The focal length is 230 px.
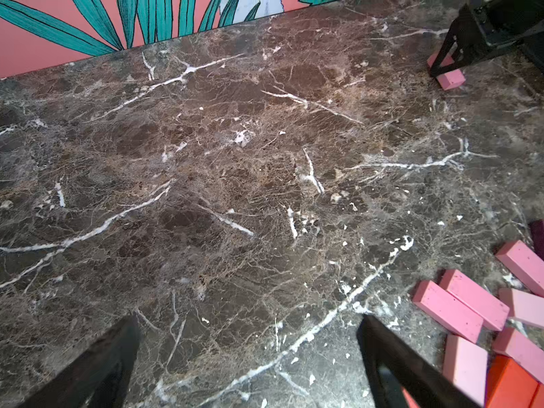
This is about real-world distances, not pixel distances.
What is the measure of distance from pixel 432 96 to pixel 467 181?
0.148 m

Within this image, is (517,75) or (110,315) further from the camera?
(517,75)

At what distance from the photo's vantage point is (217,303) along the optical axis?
0.865ft

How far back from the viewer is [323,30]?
448 millimetres

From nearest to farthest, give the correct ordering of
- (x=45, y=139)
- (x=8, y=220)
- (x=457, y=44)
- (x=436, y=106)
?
1. (x=8, y=220)
2. (x=45, y=139)
3. (x=457, y=44)
4. (x=436, y=106)

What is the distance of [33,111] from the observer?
326mm

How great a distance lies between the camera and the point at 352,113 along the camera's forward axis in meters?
0.382

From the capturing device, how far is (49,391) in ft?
0.181

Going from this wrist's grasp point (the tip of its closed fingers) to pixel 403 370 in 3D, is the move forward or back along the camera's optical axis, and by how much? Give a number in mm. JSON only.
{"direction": "back", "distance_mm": 21}

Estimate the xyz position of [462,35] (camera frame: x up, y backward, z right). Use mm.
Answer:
(220, -344, 261)

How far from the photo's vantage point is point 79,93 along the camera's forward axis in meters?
0.346

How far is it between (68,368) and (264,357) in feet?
0.734

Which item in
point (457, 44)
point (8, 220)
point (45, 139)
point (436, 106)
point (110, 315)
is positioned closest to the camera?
point (110, 315)

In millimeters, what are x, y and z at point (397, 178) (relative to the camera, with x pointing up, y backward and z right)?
(34, -347, 175)

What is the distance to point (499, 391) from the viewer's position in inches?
10.11

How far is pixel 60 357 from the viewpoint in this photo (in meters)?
0.226

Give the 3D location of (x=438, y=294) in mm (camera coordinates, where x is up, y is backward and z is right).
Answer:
(-95, -281, 183)

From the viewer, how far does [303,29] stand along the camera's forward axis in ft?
1.460

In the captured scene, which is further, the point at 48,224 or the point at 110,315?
the point at 48,224

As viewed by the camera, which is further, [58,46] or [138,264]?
[58,46]

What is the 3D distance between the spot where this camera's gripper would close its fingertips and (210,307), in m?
0.187

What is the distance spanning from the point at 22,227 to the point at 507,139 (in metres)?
0.703

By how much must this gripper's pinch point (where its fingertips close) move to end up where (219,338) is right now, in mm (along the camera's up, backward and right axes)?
(-91, -156, -49)

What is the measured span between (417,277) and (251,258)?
20.1 cm

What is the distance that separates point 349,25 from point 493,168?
33.8 centimetres

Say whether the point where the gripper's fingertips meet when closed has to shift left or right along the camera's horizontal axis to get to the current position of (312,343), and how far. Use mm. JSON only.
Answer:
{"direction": "right", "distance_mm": 53}

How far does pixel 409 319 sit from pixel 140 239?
33.2cm
